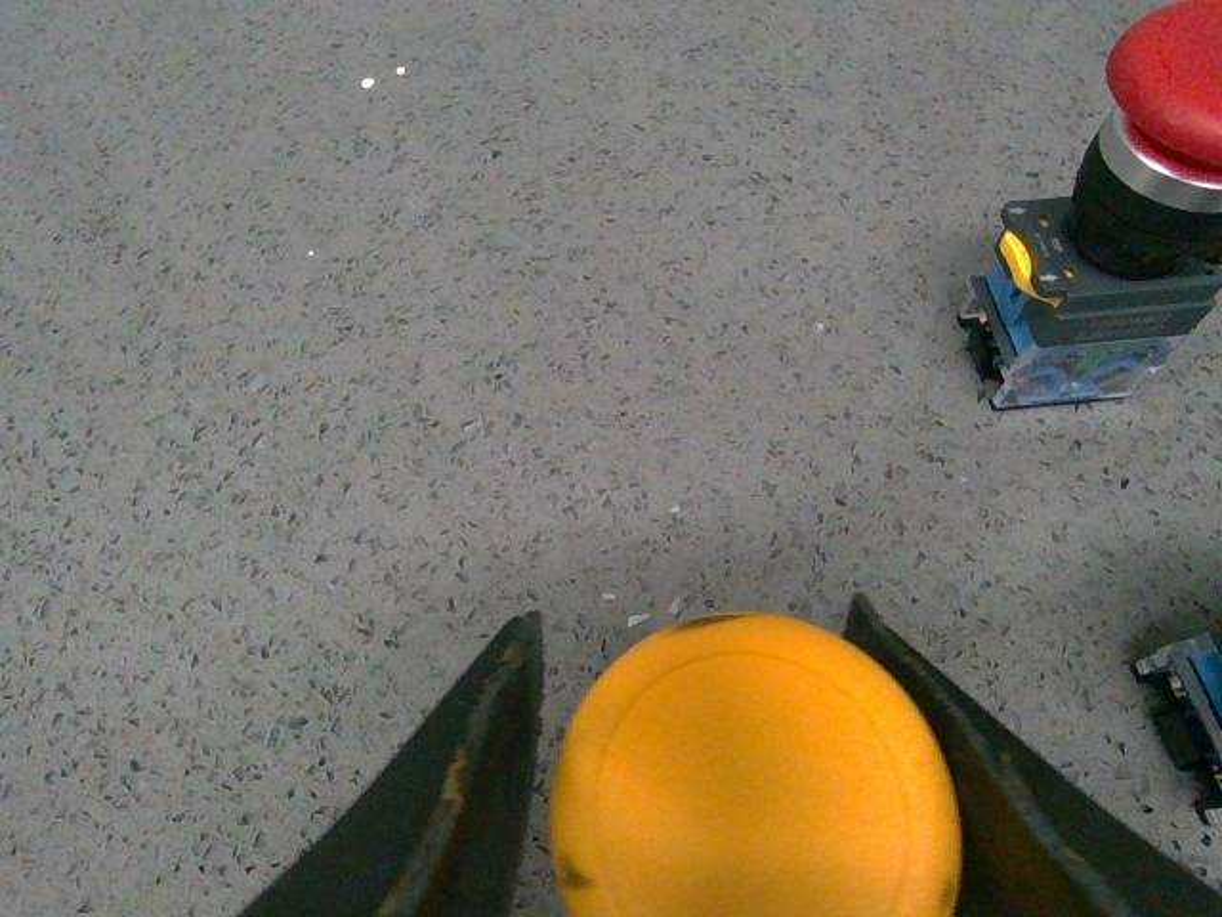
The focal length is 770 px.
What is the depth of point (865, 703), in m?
0.071
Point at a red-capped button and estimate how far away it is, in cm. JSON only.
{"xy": [1165, 67], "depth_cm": 11.9}
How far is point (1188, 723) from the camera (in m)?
0.137
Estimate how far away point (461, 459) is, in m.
0.177
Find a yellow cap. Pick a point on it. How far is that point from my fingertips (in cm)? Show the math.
Where the fingertips would meet: pixel (677, 630), depth ≈ 10.2 cm
Yellow cap: pixel (749, 772), depth ≈ 6.9 cm
Forward = object depth - fingertip depth = 6.9 - 10.2 = -3.3 cm
Right of the fingertips ≈ 0.4 cm
Down from the fingertips ≈ 0.6 cm
Straight-line distance = √(forward² + right² + down²) = √((-3.3)² + 0.4² + 0.6²) = 3.4 cm
